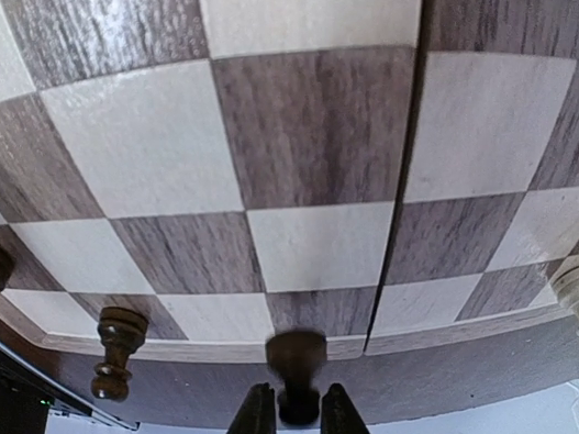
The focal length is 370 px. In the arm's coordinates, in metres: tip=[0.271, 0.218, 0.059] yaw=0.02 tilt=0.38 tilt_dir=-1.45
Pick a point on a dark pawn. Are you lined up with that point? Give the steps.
Dark pawn: pixel (122, 329)
Going straight down, the gripper lands at: (294, 329)
Error right in the picture: about -0.050 m
Error up in the picture: about 0.010 m
Picture right, in the arm's axes = (cos(yaw), sin(yaw)) = (cos(0.02), sin(0.02)) = (1.000, 0.020)
Picture up, in the arm's axes = (-sin(yaw), cos(yaw)) = (-0.020, 1.000)
Move = error right * picture right + error up * picture up = -0.050 * (1.000, 0.020) + 0.010 * (-0.020, 1.000) = (-0.050, 0.009) m
New position = tip + move = (0.271, 0.218) + (-0.050, 0.009) = (0.221, 0.227) m
Length of the move = sqrt((-0.050)^2 + 0.009^2) = 0.051 m
Lined up (within 0.02 m)? 0.051 >= 0.02, so no
